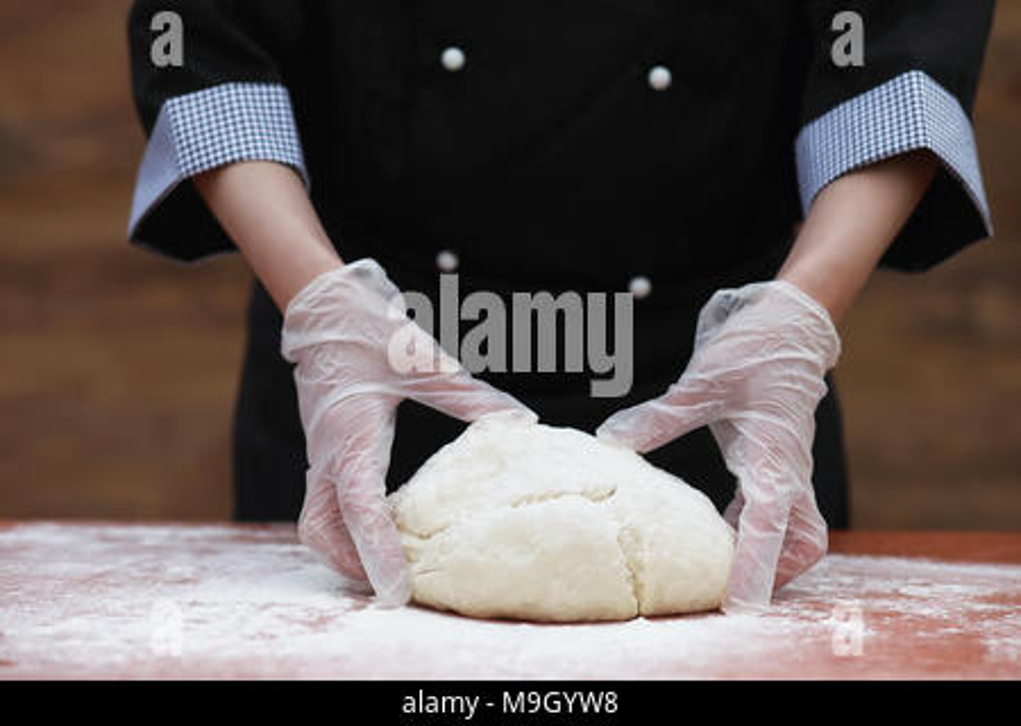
Query: Estimate the actual length of the raw dough at [559, 529].
Result: Best guess, 19.5 cm.
